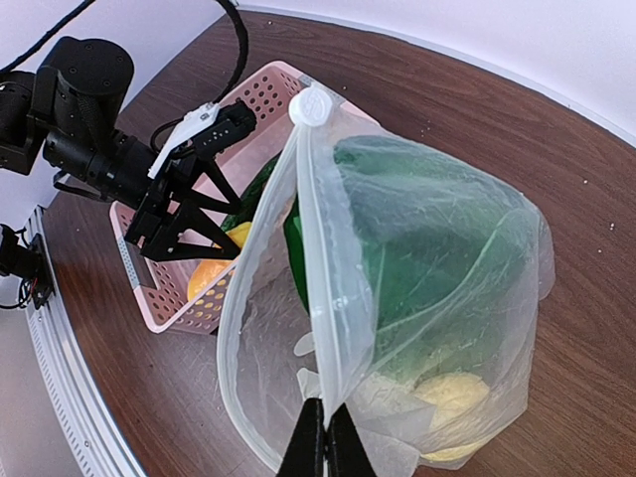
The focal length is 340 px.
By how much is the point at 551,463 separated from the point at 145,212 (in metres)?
0.414

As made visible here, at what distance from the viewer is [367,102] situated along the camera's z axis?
0.424 meters

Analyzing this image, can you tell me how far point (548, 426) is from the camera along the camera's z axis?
8.76 inches

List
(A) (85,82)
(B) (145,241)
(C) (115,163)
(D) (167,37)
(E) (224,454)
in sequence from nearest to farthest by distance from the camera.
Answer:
(A) (85,82), (C) (115,163), (B) (145,241), (E) (224,454), (D) (167,37)

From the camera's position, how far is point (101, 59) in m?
0.175

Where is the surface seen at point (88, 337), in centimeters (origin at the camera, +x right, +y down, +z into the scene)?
(-36.3, 15.7, 42.0)

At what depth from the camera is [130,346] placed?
0.390 meters

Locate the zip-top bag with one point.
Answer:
(438,248)

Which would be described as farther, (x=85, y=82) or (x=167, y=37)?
(x=167, y=37)

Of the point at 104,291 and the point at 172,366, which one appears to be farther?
the point at 104,291

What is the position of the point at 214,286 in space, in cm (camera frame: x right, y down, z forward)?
(-9.7, 4.5, 29.0)

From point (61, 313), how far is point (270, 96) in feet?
1.683

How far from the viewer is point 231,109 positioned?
0.790 ft

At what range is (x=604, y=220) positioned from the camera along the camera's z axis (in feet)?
0.894

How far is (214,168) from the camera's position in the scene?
1.031 feet

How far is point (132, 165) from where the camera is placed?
0.245m

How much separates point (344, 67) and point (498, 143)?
10.15 inches

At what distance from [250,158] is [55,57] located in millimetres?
304
